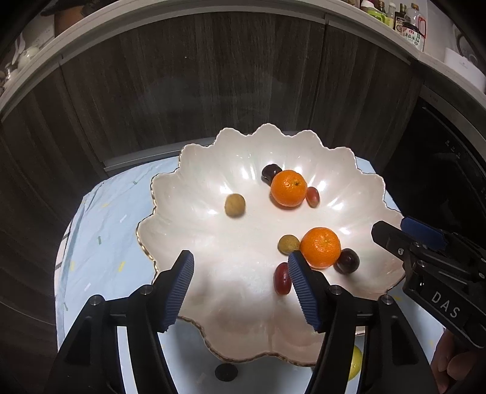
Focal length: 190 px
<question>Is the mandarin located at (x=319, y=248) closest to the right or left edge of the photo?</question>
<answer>Right.</answer>
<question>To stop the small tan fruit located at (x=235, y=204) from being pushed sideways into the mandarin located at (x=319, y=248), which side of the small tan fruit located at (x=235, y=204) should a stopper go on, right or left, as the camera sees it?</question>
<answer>Right.</answer>
